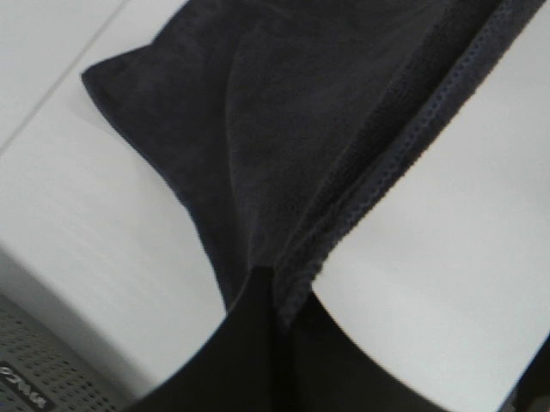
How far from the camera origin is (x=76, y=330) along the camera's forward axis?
433 mm

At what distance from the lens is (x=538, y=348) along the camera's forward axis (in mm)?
387

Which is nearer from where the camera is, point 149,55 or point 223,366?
point 223,366

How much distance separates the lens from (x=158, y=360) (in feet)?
1.384

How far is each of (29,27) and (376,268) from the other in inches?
18.66

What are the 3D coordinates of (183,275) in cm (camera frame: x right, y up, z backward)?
(-9.2, -9.0, -43.2)

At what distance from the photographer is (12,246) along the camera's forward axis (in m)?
0.456

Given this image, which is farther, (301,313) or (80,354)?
(80,354)

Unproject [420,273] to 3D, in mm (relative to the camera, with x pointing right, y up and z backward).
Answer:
(141, -82, -408)

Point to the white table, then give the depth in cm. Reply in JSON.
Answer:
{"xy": [447, 215], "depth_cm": 41.2}

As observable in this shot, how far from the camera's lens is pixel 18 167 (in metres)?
0.471

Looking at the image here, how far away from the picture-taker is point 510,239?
15.85 inches

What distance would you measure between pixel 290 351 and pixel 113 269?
1.309 ft

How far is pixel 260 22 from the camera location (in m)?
0.446

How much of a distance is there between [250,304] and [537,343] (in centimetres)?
39.8

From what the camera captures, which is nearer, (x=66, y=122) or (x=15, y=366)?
(x=15, y=366)

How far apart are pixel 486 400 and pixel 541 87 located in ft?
0.984

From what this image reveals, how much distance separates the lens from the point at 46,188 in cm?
46.3

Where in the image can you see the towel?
(284, 129)
